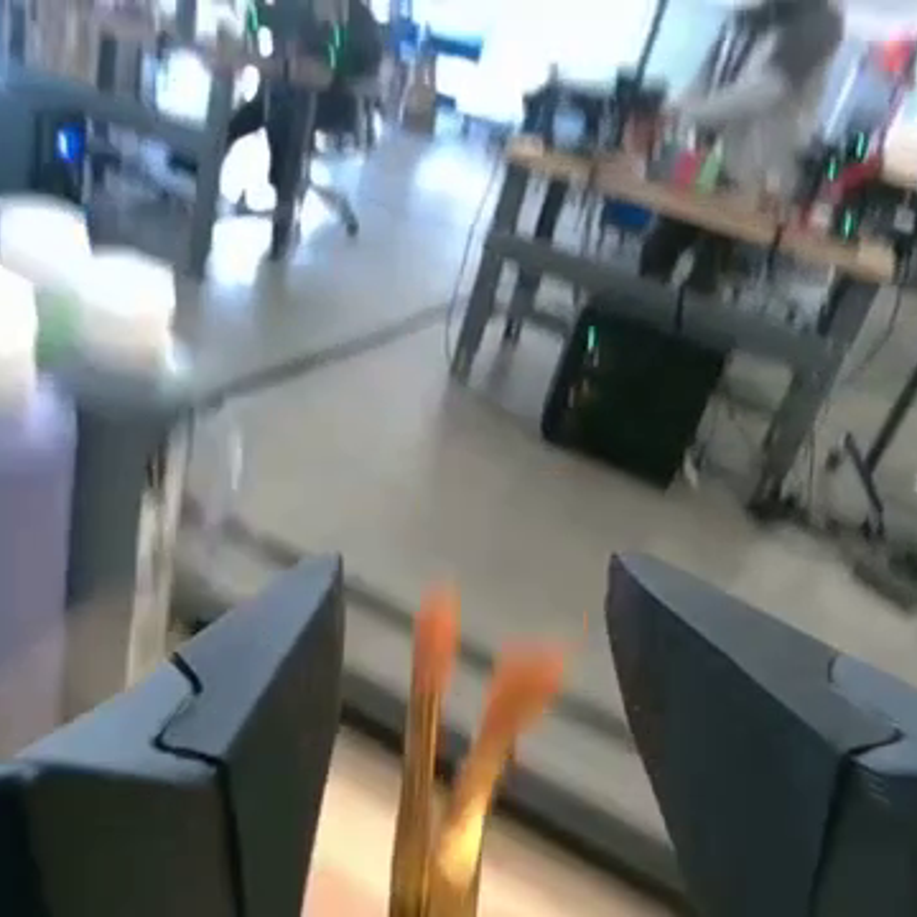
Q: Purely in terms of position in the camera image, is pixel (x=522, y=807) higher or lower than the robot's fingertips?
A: Lower
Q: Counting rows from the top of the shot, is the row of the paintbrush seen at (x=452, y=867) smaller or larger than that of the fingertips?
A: Larger
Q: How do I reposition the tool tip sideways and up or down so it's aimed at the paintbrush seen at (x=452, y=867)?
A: Left 0.4 centimeters / down 6.9 centimeters
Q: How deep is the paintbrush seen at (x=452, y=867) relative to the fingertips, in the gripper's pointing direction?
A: 1.9 centimeters
